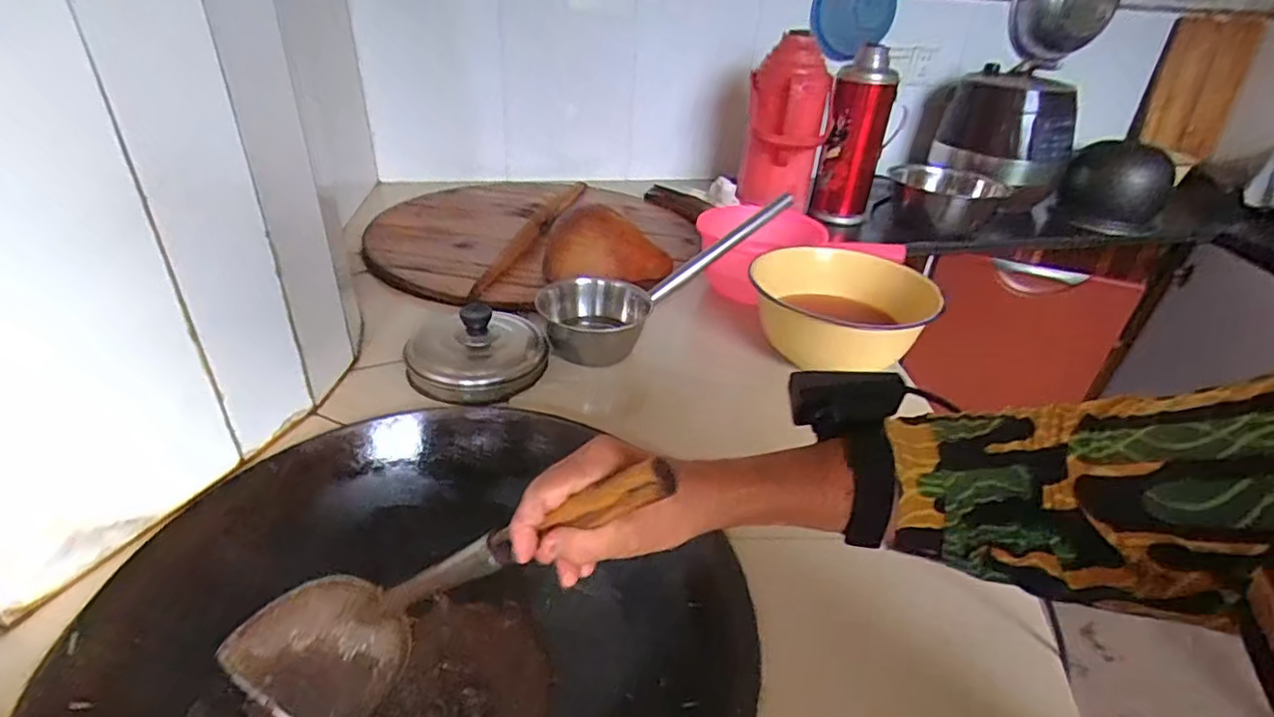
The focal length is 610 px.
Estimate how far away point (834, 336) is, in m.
0.791
